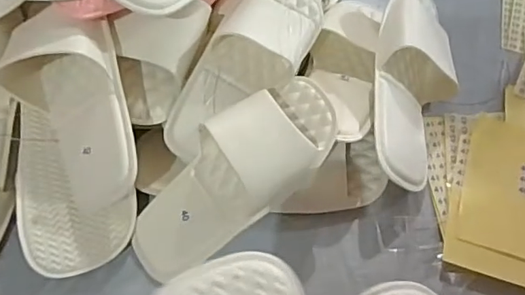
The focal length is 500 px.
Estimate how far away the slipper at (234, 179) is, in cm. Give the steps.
Opposite edges: (133, 246), (328, 97)
Physical size across the line of sight: about 22.7 cm
Size in the image = sqrt((328 - 133)^2 + (246 - 97)^2) = 245 px
Depth = focal length * physical size / size in the image = 500 * 22.7 / 245 = 46.3 cm
